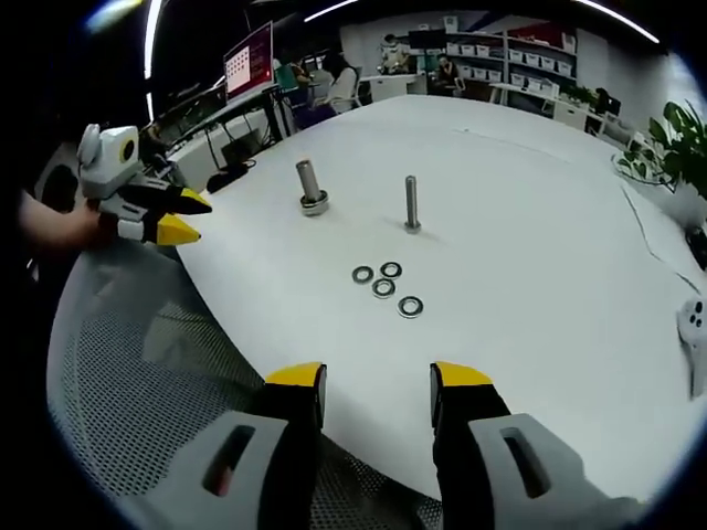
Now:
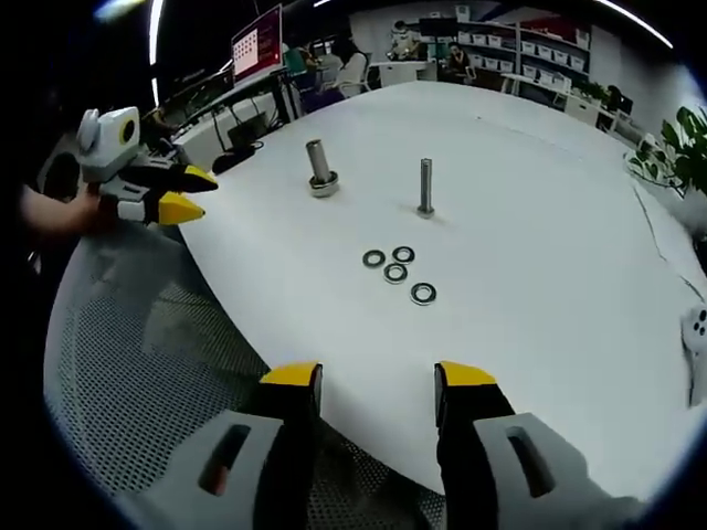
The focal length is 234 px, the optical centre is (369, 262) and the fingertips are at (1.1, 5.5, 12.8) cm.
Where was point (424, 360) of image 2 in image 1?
[415, 370]
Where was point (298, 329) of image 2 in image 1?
[293, 343]
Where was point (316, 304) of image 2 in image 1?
[309, 319]
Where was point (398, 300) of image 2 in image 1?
[386, 314]
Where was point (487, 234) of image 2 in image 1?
[473, 246]
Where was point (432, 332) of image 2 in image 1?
[420, 343]
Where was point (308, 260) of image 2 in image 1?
[300, 277]
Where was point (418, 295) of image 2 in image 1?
[406, 308]
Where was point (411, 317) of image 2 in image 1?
[399, 330]
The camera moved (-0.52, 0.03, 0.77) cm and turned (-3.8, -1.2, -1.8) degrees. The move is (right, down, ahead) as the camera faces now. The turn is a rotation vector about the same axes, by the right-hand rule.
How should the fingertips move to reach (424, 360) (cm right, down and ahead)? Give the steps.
Match in image 1: (415, 370)
Lens distortion: too large to triangulate
Depth by eye ≈ 14.0 cm
Right of the camera ≈ 3.6 cm
Down from the camera ≈ 6.4 cm
Offset = (right, down, depth) − fingertips = (3.6, 6.4, 14.0) − (1.1, 5.5, 12.8) = (2.5, 0.9, 1.2) cm
Between the fingers? maybe
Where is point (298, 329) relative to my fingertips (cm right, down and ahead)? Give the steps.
Match in image 1: (293, 343)
Lens distortion: small
With the camera's turn undone = (293, 343) rotated by (3.8, 1.2, 1.8) degrees = (298, 323)
Parallax in y = 323 − 329 = -6 px, too small to triangulate
Depth by eye ≈ 16.7 cm
Right of the camera ≈ -5.4 cm
Down from the camera ≈ 5.1 cm
Offset = (right, down, depth) − fingertips = (-5.4, 5.1, 16.7) − (1.1, 5.5, 12.8) = (-6.5, -0.4, 3.9) cm
Between the fingers? no
